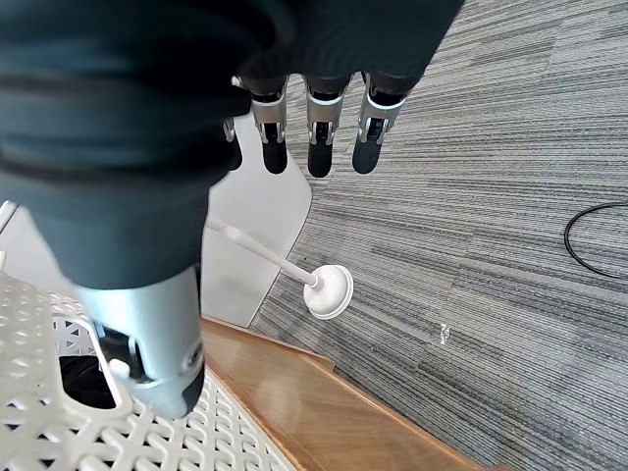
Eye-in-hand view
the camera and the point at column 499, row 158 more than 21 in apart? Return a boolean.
true
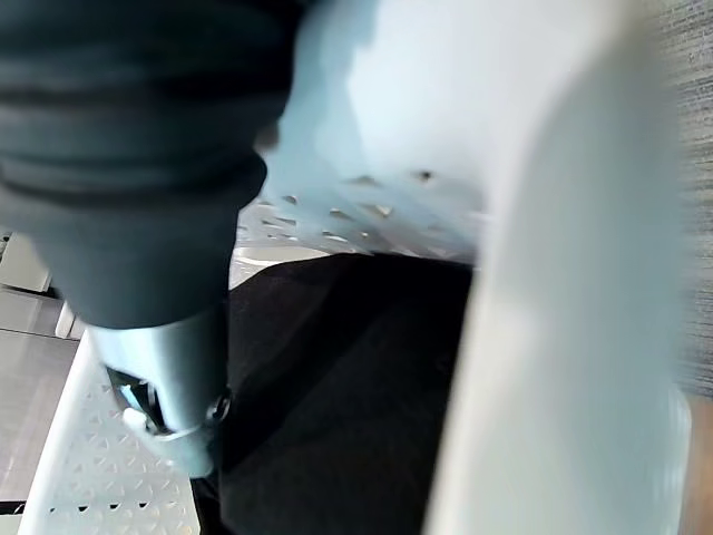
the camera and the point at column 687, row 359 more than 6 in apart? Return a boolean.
false
